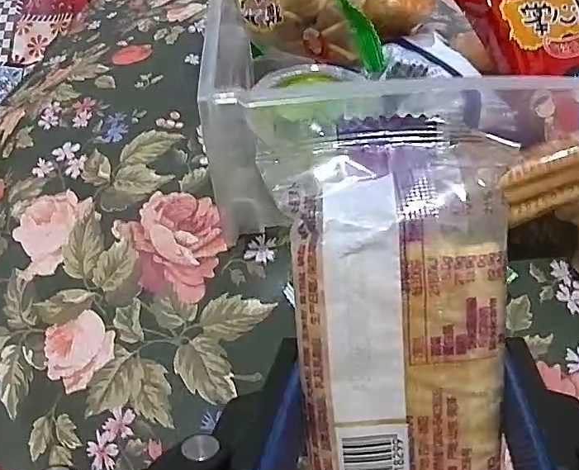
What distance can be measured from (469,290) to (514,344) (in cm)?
2.0

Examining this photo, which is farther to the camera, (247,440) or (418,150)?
(418,150)

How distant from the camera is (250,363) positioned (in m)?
0.179

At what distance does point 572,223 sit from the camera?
0.174m

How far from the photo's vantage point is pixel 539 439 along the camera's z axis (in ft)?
0.247

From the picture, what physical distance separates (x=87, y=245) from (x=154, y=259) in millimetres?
35

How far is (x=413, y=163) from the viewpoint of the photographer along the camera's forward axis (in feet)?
0.355

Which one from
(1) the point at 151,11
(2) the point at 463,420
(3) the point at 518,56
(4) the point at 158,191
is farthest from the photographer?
(1) the point at 151,11

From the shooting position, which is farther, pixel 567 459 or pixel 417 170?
pixel 417 170

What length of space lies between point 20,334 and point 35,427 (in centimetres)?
4.3

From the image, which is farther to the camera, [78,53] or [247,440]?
[78,53]

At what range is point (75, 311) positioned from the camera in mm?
198

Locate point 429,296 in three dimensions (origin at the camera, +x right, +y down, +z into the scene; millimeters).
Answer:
(28, 12, 99)

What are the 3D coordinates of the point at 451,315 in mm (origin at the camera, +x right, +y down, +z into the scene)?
(32, 17, 98)

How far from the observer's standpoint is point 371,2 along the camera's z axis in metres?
0.221

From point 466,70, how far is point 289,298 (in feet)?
0.424

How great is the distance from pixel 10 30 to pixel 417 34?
74.4 centimetres

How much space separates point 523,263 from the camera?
189 millimetres

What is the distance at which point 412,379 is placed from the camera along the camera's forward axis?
9.9cm

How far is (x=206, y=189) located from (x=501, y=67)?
0.149m

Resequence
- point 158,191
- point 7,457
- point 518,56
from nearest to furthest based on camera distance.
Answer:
1. point 7,457
2. point 518,56
3. point 158,191

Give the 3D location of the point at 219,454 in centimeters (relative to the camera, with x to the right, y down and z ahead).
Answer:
(-1.3, 3.7, 8.1)

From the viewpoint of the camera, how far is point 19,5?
0.704 metres
